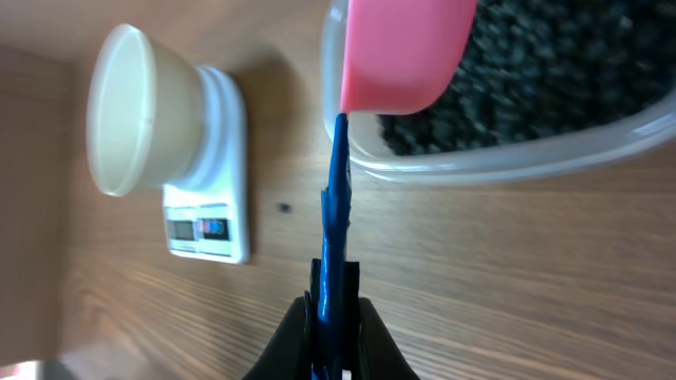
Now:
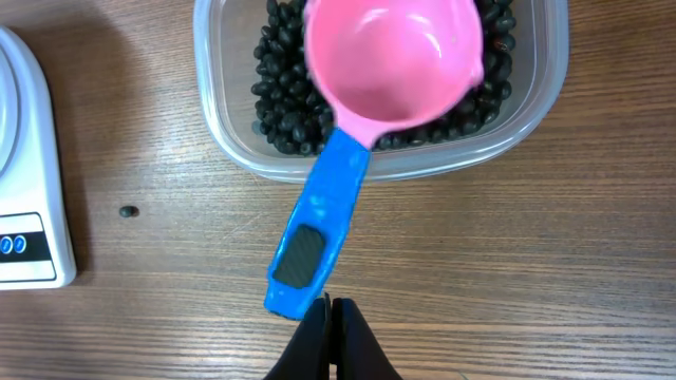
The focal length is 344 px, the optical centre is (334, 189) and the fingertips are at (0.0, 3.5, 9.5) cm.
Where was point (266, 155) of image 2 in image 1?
[378, 157]
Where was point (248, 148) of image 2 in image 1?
[364, 151]
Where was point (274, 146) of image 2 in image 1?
[388, 148]
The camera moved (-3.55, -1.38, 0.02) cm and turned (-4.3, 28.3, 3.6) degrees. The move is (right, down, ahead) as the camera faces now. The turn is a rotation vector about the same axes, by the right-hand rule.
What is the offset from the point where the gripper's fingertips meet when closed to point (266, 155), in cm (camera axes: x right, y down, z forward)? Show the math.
Same point in image 1: (378, 157)
Lens distortion: small
Without the rotation = (378, 157) rotated by (4.3, -28.3, -3.6) degrees = (198, 130)
Disparity in x = 198 − 266 = -68 px
Pixels from centre = 198 − 334 = -136 px
Depth = (focal length × move right − pixels from centre × move ahead) ÷ disparity = (344 × (-3.55) − (-136) × 0.02) ÷ (-68) = (-1221.2 − (-2.72)) ÷ (-68) = -1218.48 ÷ (-68) = 17.9 cm
Right of the camera = (x − centre x) × depth ÷ focal length = (266 − 334) × 17.9 ÷ 344 = -3.5 cm
Down from the camera = (y − centre y) × depth ÷ focal length = (155 − 189) × 17.9 ÷ 344 = -1.8 cm
From the fingertips = (right, down, depth) − fingertips = (-3.5, -1.8, 17.9) − (0.0, 3.5, 9.5) = (-3.5, -5.3, 8.4) cm
Would the fingertips close on that exact spot? no
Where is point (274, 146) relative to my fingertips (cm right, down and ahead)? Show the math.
Same point in image 1: (388, 148)
Lens distortion: small
Without the rotation = (388, 148) rotated by (4.3, -28.3, -3.6) degrees = (209, 120)
Disparity in x = 209 − 274 = -65 px
Pixels from centre = 209 − 334 = -125 px
Depth = (focal length × move right − pixels from centre × move ahead) ÷ disparity = (344 × (-3.55) − (-125) × 0.02) ÷ (-65) = (-1221.2 − (-2.5)) ÷ (-65) = -1218.7 ÷ (-65) = 18.7 cm
Right of the camera = (x − centre x) × depth ÷ focal length = (274 − 334) × 18.7 ÷ 344 = -3.3 cm
Down from the camera = (y − centre y) × depth ÷ focal length = (146 − 189) × 18.7 ÷ 344 = -2.3 cm
From the fingertips = (right, down, depth) − fingertips = (-3.3, -2.3, 18.7) − (0.0, 3.5, 9.5) = (-3.3, -5.8, 9.2) cm
Would the fingertips close on that exact spot? no
